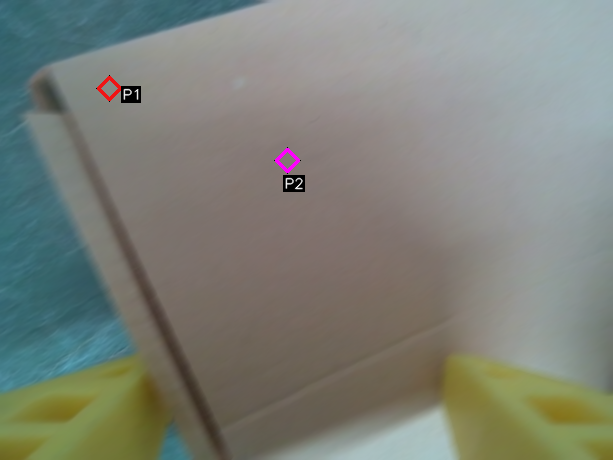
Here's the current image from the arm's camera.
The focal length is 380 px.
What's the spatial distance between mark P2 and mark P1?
It's about 0.03 metres.
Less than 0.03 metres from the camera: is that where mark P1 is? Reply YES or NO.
NO
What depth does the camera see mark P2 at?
Maybe 0.08 metres.
